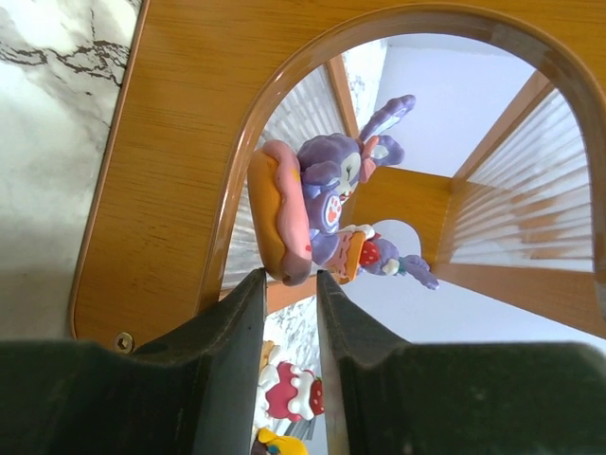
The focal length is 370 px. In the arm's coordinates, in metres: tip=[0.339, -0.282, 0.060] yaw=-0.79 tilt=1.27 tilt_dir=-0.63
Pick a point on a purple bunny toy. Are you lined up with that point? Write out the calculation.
Purple bunny toy: pixel (335, 161)
Where the gripper would land if it went straight down: (180, 252)
Offset right in the picture: about 0.036 m
Offset up in the picture: about 0.035 m
Picture right, in the arm's axes = (cos(yaw), sin(yaw)) = (cos(-0.79), sin(-0.79)) = (0.704, -0.710)
Picture up, in the arm's axes = (-sin(yaw), cos(yaw)) = (0.710, 0.704)
Move = offset right * picture right + offset up * picture up = 0.036 * (0.704, -0.710) + 0.035 * (0.710, 0.704) = (0.050, -0.001) m
New position = tip + move = (0.339, -0.282) + (0.050, -0.001) = (0.389, -0.283) m
Length of the move = sqrt(0.050^2 + (-0.001)^2) = 0.050 m
Lined up (within 0.02 m)? 0.050 >= 0.02, so no
